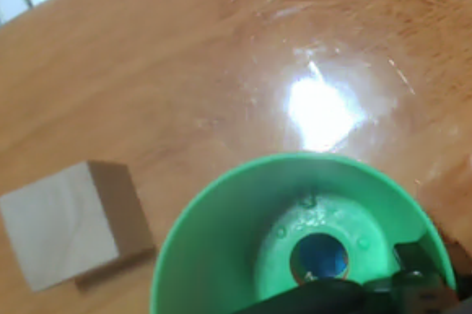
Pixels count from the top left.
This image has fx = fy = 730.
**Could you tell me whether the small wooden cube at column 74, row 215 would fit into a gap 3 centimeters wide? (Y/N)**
N

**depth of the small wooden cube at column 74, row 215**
34.7 centimeters

